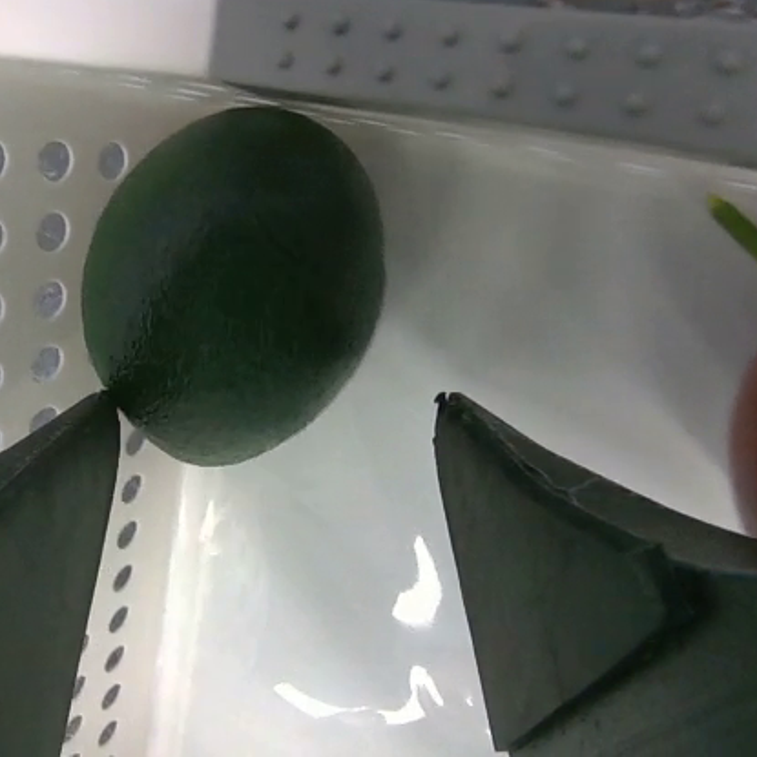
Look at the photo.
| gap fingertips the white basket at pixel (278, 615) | 3.5 in |
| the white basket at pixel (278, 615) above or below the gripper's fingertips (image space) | below |
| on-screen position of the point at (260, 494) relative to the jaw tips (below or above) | below |
